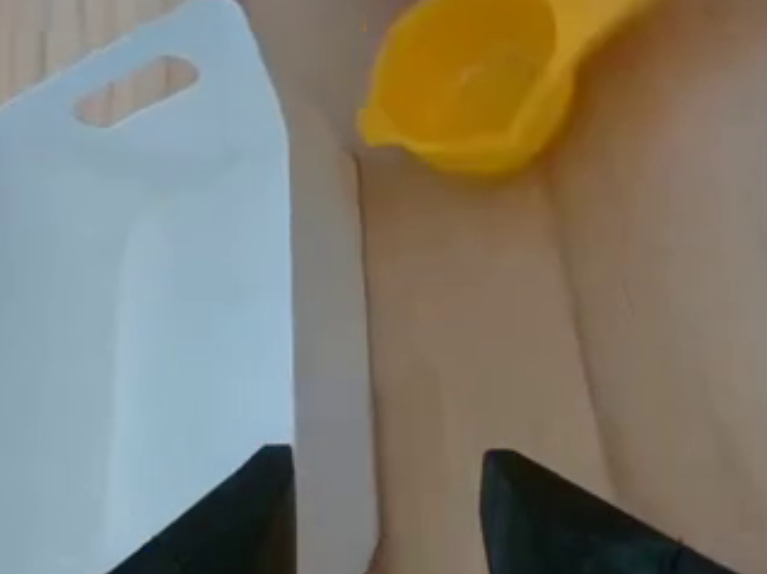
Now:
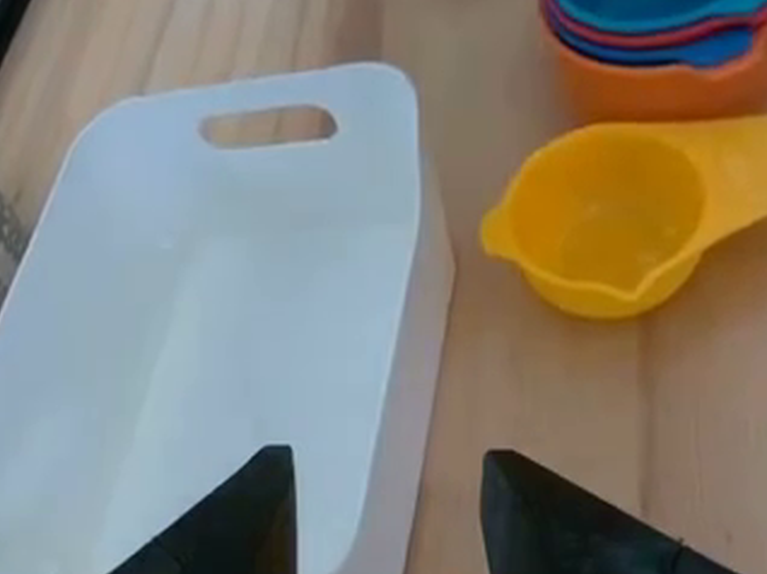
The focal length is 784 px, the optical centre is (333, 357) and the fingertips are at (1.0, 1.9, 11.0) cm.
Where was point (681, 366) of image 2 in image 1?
[586, 201]
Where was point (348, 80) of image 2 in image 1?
[188, 21]
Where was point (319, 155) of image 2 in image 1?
[189, 104]
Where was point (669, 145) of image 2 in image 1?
out of view
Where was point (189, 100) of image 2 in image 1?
[54, 87]
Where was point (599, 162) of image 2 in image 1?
[455, 21]
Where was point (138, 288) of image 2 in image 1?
[74, 283]
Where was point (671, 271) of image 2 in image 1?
[543, 105]
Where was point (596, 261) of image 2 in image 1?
[481, 119]
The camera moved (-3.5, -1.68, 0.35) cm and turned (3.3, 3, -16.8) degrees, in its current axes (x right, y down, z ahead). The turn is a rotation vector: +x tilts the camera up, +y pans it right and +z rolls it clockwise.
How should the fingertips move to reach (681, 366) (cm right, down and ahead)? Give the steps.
In image 1: (586, 201)
Lens distortion: small
Without the rotation = (586, 201) rotated by (-3.3, -3, 16.8) degrees = (567, 321)
Disparity in x = 567 - 681 = -114 px
Pixels from centre = 567 - 333 = 234 px
Depth = (focal length * move right - pixels from centre * move ahead) / disparity = (784 * (-3.5) - 234 * 0.35) / (-114) = (-2744 - 81.9) / (-114) = -2825.9 / (-114) = 24.8 cm
Right of the camera = (x - centre x) * depth / focal length = (681 - 333) * 24.8 / 784 = 11.0 cm
Down from the camera = (y - centre y) * depth / focal length = (366 - 357) * 24.8 / 784 = 0.3 cm
Offset = (right, down, depth) - fingertips = (11.0, 0.3, 24.8) - (1.0, 1.9, 11.0) = (10.0, -1.6, 13.8) cm
Would the fingertips close on that exact spot? no
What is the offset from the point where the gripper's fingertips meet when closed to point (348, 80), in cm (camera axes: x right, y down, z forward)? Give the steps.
In image 1: (188, 21)
Lens distortion: small
Without the rotation = (188, 21) rotated by (-3.3, -3, 16.8) degrees = (245, 38)
Disparity in x = 245 - 348 = -103 px
Pixels from centre = 245 - 333 = -88 px
Depth = (focal length * move right - pixels from centre * move ahead) / disparity = (784 * (-3.5) - (-88) * 0.35) / (-103) = (-2744 - (-30.8)) / (-103) = -2713.2 / (-103) = 26.3 cm
Right of the camera = (x - centre x) * depth / focal length = (348 - 333) * 26.3 / 784 = 0.5 cm
Down from the camera = (y - centre y) * depth / focal length = (80 - 357) * 26.3 / 784 = -9.3 cm
Offset = (right, down, depth) - fingertips = (0.5, -9.3, 26.3) - (1.0, 1.9, 11.0) = (-0.5, -11.2, 15.3) cm
Would the fingertips close on that exact spot? no
